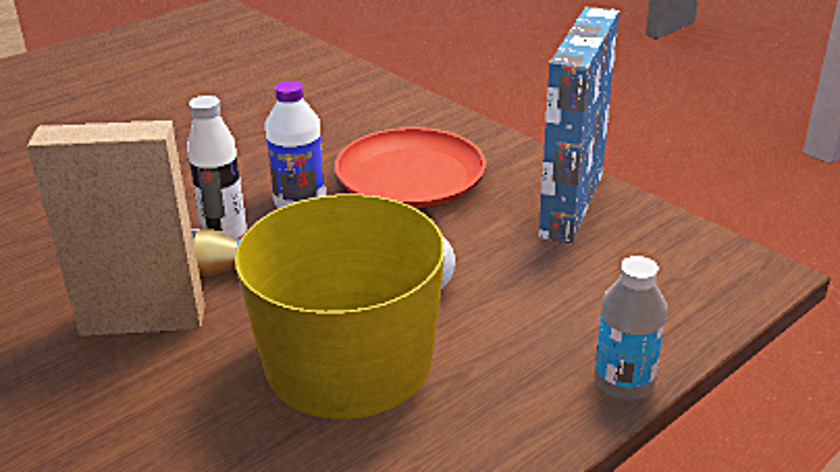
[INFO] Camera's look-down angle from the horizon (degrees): 34
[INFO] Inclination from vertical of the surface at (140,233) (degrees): 0
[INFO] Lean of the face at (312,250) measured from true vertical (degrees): 5
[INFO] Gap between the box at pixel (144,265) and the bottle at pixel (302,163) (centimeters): 18.7
